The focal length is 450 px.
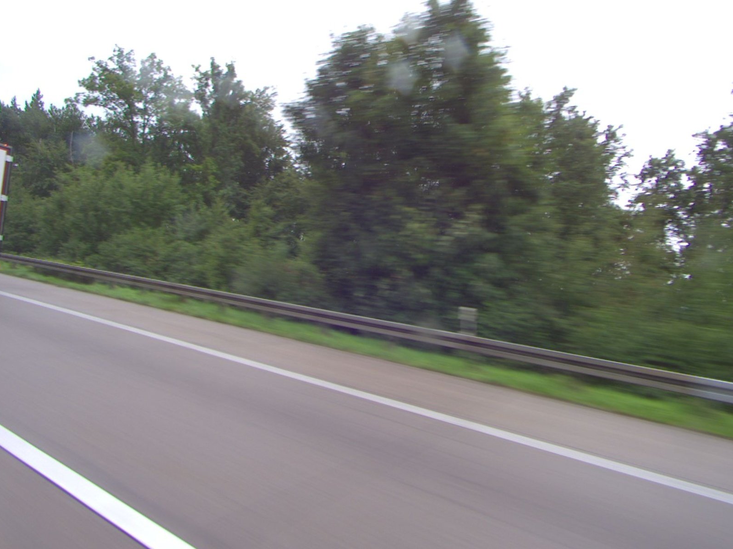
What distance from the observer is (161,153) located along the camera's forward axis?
41.3m

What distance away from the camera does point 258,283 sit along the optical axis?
691 inches

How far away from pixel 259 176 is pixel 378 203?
43.6 m

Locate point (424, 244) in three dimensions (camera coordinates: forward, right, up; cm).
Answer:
(1284, 167, 80)

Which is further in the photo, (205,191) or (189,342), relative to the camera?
(205,191)

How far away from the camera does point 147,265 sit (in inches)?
872

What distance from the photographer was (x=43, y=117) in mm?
12487

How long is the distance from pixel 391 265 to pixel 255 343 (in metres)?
5.19

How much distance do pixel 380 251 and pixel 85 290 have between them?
10.7m

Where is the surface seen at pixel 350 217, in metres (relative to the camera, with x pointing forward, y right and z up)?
(14.24, -0.49, 1.71)

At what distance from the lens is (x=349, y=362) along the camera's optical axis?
8692mm

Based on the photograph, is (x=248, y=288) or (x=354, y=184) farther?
(x=248, y=288)

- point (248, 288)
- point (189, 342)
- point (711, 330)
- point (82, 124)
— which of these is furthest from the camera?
point (248, 288)

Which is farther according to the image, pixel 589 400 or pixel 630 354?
pixel 630 354

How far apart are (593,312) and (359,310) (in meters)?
6.62

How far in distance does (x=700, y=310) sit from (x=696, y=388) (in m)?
5.80

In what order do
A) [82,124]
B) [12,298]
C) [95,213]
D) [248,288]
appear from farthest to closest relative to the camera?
[95,213], [248,288], [82,124], [12,298]

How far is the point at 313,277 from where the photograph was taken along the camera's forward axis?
53.3 feet

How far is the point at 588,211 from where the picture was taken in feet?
102

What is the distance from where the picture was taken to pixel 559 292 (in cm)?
1421

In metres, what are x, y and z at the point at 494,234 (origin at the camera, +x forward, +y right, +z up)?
(14.39, 4.07, 1.24)

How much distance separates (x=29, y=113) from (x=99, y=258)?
41.4 ft

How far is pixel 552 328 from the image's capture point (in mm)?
13669
